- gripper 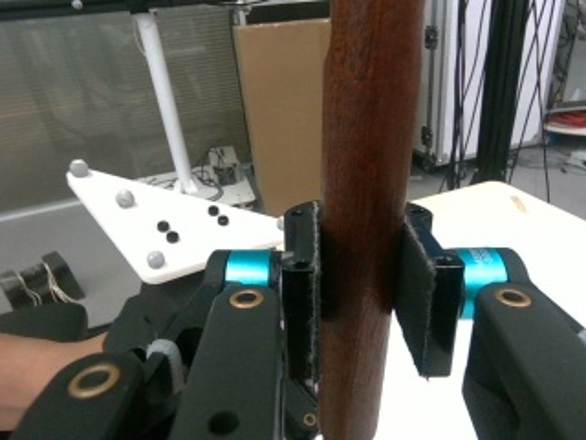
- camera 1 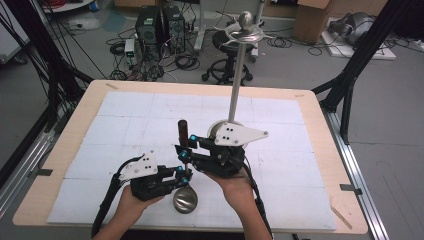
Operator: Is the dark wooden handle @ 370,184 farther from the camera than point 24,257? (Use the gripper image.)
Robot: no
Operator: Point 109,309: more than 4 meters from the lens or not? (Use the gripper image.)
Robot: no
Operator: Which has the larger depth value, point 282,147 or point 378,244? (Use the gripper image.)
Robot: point 282,147
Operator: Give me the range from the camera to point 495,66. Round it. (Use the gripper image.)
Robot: around 1.2 meters
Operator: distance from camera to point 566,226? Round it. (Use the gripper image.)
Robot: around 0.5 meters
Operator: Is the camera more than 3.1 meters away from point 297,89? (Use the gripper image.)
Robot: no
